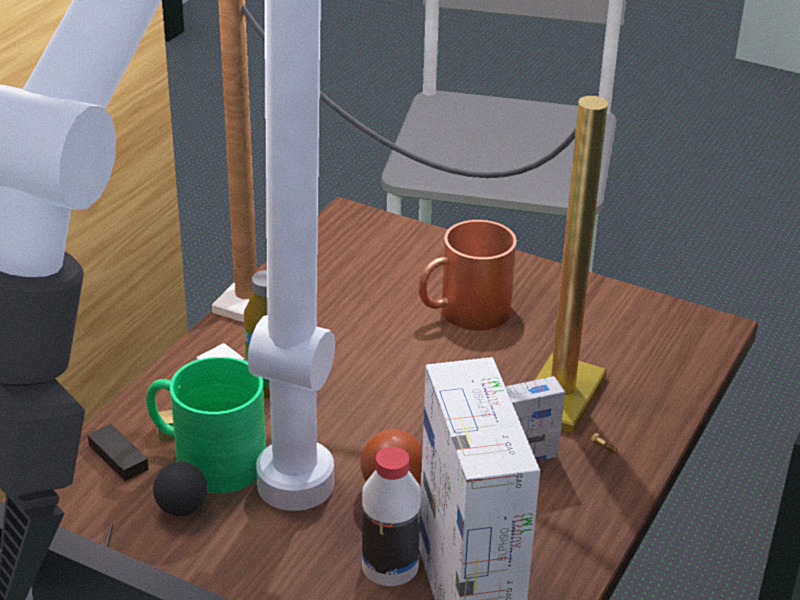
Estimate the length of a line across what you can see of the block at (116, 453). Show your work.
Real span ≈ 3.2 cm
Edges: (107, 463), (128, 441)
Span in pixels = sqrt((128 - 107)^2 + (463 - 441)^2) = 30 px
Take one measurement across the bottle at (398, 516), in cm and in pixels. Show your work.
Real span ≈ 5.2 cm
Edges: (362, 516), (419, 516)
Span in pixels = 419 - 362 = 57 px
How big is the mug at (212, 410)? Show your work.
Real span ≈ 13.6 cm
Edges: (188, 364), (250, 484)
Span in pixels = sqrt((250 - 188)^2 + (484 - 364)^2) = 135 px
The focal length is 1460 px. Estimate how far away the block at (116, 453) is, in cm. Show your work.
Depth = focal length * real span / span in pixels = 1460 * 3.2 / 30 = 155.7 cm
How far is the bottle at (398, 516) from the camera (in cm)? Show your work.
Depth = focal length * real span / span in pixels = 1460 * 5.2 / 57 = 133.2 cm
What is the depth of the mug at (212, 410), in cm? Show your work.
Depth = focal length * real span / span in pixels = 1460 * 13.6 / 135 = 147.1 cm
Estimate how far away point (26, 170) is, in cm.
79.0
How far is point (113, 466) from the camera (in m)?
1.49
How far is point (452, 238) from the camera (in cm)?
170.7
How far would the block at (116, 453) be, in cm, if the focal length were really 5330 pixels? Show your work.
Depth = focal length * real span / span in pixels = 5330 * 3.2 / 30 = 568.5 cm
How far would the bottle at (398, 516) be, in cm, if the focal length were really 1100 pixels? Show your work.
Depth = focal length * real span / span in pixels = 1100 * 5.2 / 57 = 100.4 cm
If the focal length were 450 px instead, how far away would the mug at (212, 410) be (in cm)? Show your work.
Depth = focal length * real span / span in pixels = 450 * 13.6 / 135 = 45.3 cm
